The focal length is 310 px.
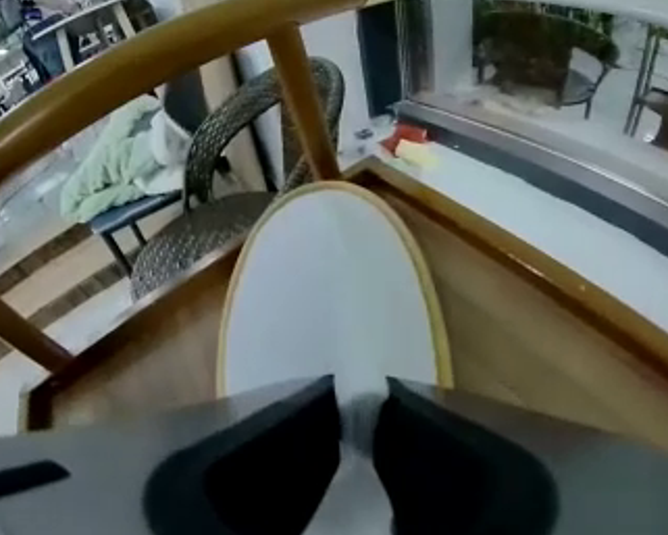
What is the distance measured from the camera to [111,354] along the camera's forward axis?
0.180 m

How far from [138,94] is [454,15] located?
1.032m

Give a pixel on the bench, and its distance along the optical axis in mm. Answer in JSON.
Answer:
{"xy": [579, 338], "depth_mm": 116}

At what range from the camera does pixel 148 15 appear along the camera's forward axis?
1.623 metres

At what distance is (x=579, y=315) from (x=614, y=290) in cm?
44.4

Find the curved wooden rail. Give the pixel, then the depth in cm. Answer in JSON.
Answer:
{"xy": [100, 88], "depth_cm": 11.0}

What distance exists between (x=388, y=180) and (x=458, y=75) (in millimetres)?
1000

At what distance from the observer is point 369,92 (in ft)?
2.608

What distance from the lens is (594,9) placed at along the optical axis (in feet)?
0.765

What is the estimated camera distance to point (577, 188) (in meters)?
0.501

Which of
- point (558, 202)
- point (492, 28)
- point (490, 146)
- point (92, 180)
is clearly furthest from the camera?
point (492, 28)

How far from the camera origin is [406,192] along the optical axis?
7.42 inches

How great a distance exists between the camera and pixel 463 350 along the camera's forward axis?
0.438 ft

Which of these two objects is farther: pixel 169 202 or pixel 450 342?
pixel 169 202

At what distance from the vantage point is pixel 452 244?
0.544 ft

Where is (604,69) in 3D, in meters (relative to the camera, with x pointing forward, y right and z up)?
(0.618, 0.794, 0.560)

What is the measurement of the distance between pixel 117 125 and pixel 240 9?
0.941m

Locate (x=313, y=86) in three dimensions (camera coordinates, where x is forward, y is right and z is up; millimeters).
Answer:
(167, -14, 107)

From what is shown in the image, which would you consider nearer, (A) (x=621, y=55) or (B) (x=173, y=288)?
(B) (x=173, y=288)
